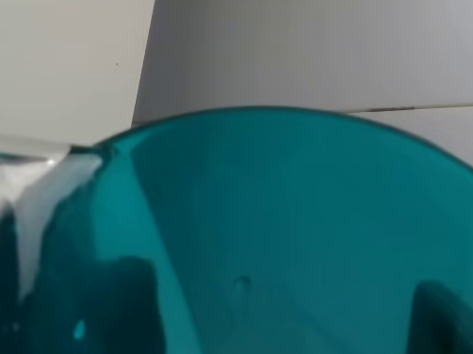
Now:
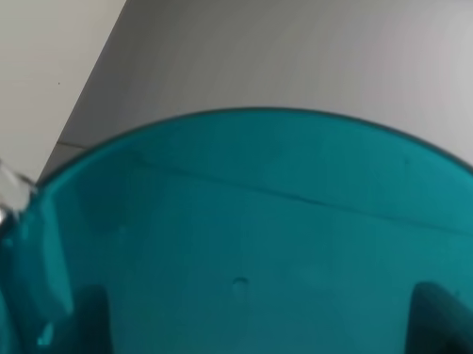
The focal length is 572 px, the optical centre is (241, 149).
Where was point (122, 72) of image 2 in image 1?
[179, 36]
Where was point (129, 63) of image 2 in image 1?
[184, 25]
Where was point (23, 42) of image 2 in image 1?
[71, 32]
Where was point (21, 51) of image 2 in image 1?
[71, 40]
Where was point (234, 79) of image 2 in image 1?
[289, 9]
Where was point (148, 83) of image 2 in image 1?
[206, 39]
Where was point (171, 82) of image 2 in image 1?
[229, 31]
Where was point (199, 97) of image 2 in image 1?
[259, 38]
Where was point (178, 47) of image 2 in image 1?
out of view
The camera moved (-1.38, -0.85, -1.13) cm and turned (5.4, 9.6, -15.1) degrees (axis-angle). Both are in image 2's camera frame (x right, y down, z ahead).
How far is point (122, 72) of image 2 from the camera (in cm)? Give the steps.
Same point in image 1: (179, 36)
Lens distortion: small
Corrected for the turn = (179, 36) rotated by (-5.4, -9.6, 15.1) degrees = (108, 63)
Shift in x = 108 - 122 = -14 px
Pixels from centre = 108 - 241 = -133 px
Depth = (focal length · move right - pixels from centre · move ahead) / shift = (572 · (-1.38) - (-133) · (-1.13)) / (-14) = (-789.36 - 150.29) / (-14) = -939.65 / (-14) = 67.1 cm
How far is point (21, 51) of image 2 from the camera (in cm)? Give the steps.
Same point in image 1: (71, 40)
Lens distortion: small
Corrected for the turn = (71, 40) rotated by (-5.4, -9.6, 15.1) degrees = (-5, 35)
Shift in x = -5 - 21 = -26 px
Pixels from centre = -5 - 241 = -246 px
Depth = (focal length · move right - pixels from centre · move ahead) / shift = (572 · (-1.38) - (-246) · (-1.13)) / (-26) = (-789.36 - 277.98) / (-26) = -1067.34 / (-26) = 41.1 cm
